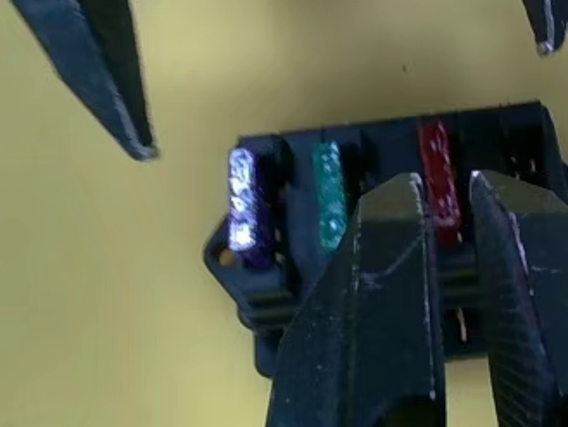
Q: I need to know which of point (x=408, y=166) and point (x=546, y=384) is farther from the camera.
A: Point (x=408, y=166).
Q: I need to know which of point (x=100, y=63) and point (x=289, y=142) is farther from the camera.
A: Point (x=289, y=142).
Q: I need to know which of point (x=467, y=140) and point (x=416, y=312) is farther from the camera.
A: Point (x=467, y=140).
Q: Give the 3D distance separating point (x=289, y=142) and point (x=265, y=151). Roughly is fine.
A: ~6mm.
Q: At what distance from the camera does point (x=265, y=151) appear? Roughly is fine.
A: ~130mm.
Q: What's the distance between point (x=546, y=384) and point (x=408, y=166)? Roughly is fine.
A: ~72mm.
